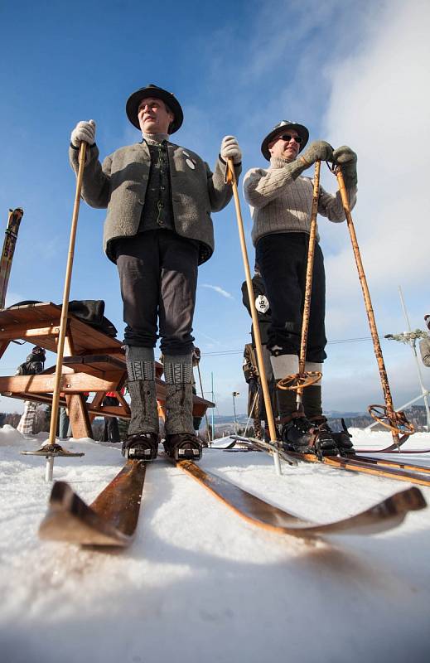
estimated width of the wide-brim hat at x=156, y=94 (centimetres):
28.1
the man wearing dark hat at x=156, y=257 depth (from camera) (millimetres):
1705
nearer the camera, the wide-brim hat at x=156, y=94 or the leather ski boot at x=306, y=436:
leather ski boot
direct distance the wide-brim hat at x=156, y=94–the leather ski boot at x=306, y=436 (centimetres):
170.1
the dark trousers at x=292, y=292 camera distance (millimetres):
1959
